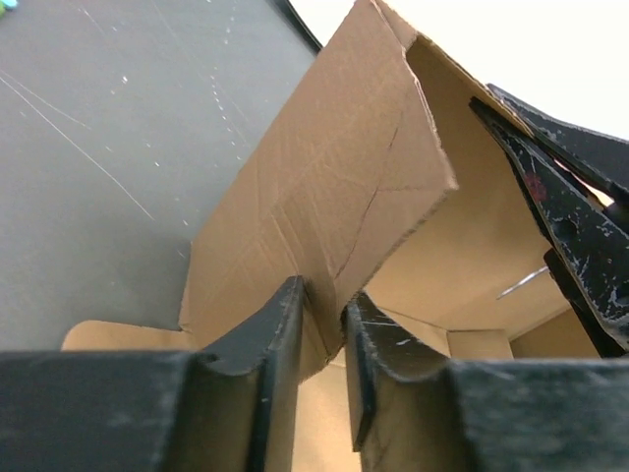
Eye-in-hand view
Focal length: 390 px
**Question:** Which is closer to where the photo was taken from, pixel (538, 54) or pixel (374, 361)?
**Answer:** Pixel (374, 361)

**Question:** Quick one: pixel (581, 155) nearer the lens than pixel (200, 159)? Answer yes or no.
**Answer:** Yes

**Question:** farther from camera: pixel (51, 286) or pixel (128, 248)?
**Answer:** Pixel (128, 248)

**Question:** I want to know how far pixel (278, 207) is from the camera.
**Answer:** 163 millimetres

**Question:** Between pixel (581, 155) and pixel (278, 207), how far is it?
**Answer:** 116 millimetres

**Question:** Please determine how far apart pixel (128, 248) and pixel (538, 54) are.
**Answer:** 623 millimetres

